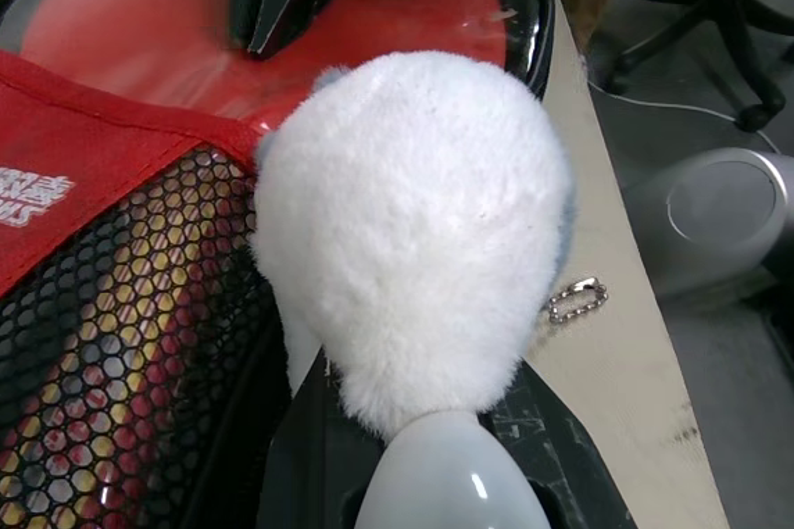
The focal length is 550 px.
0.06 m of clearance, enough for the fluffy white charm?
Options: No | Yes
Yes
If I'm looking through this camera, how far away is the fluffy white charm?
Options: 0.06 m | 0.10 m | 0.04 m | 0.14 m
0.06 m
